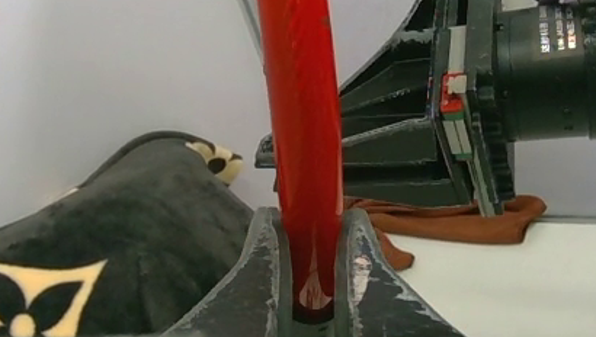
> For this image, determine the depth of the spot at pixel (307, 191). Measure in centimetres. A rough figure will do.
12 centimetres
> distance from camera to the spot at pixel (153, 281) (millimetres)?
557 millimetres
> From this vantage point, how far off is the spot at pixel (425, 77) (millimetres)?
271 millimetres
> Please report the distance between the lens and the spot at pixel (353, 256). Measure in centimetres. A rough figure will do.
11 centimetres
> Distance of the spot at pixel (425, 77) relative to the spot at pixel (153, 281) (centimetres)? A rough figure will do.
37 centimetres
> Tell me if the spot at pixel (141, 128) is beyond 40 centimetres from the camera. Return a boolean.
True
